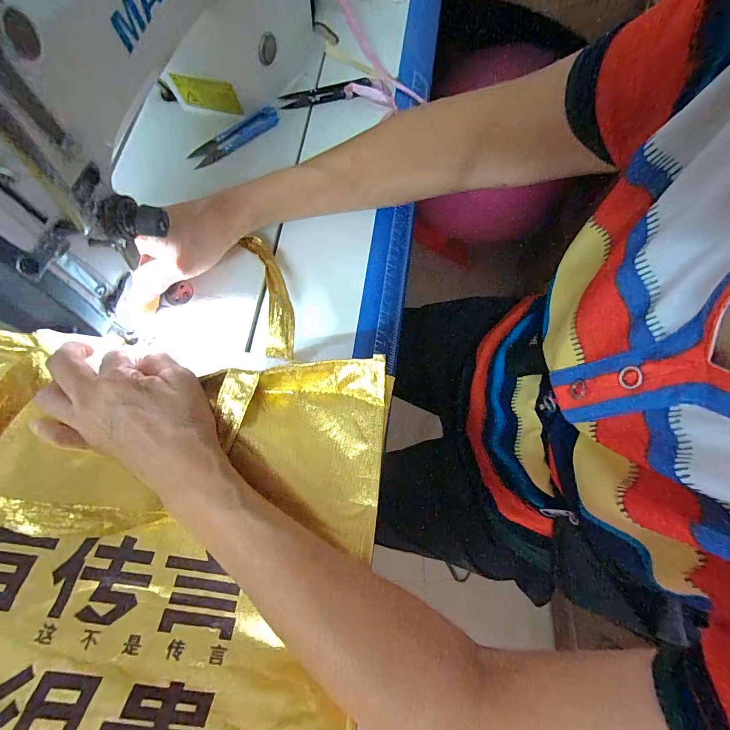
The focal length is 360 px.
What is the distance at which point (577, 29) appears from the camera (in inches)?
25.66

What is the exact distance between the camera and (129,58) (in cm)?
18.9

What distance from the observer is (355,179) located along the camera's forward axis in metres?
0.306

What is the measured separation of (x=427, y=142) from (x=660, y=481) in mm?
287

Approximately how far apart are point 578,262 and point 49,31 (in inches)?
13.43

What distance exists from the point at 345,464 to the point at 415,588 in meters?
0.621

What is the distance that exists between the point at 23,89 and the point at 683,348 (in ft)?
1.099

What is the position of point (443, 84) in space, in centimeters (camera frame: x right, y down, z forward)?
(16.5, -58.9, 76.4)

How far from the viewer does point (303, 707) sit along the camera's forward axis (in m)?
0.216

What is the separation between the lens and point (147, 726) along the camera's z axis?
7.80 inches

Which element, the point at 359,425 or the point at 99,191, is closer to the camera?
the point at 99,191

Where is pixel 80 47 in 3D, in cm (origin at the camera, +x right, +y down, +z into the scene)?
(-13.2, -14.7, 16.8)

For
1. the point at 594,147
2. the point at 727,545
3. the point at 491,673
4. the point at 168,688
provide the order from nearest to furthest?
the point at 727,545
the point at 491,673
the point at 168,688
the point at 594,147

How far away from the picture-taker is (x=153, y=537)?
25.1 cm

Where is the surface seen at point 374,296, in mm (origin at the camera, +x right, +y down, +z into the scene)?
(10, -72, 385)

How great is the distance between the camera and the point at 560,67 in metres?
0.253

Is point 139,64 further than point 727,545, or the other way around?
point 139,64

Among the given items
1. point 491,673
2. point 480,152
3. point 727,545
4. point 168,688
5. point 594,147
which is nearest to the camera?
point 727,545

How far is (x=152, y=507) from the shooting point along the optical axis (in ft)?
0.791

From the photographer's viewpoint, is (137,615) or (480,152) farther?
(480,152)

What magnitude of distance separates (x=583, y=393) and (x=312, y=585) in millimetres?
222

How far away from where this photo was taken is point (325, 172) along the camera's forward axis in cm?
29.4

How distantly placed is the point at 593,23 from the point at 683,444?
80.5 cm
